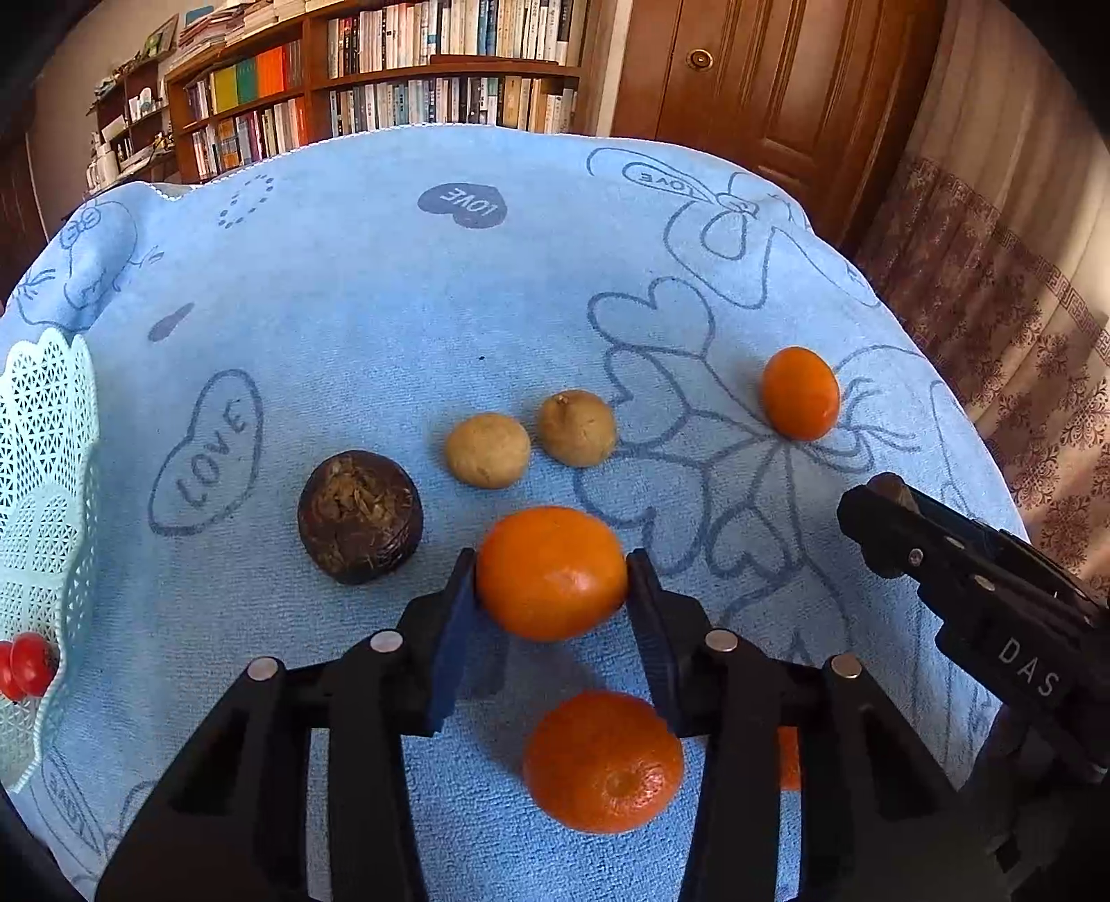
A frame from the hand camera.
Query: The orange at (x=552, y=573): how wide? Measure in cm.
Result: 3.9 cm
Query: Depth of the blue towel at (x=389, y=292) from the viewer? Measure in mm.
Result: 195 mm
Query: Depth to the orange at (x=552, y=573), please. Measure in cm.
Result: 10.0 cm
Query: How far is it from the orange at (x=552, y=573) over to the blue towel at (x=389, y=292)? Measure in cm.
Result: 16.7 cm
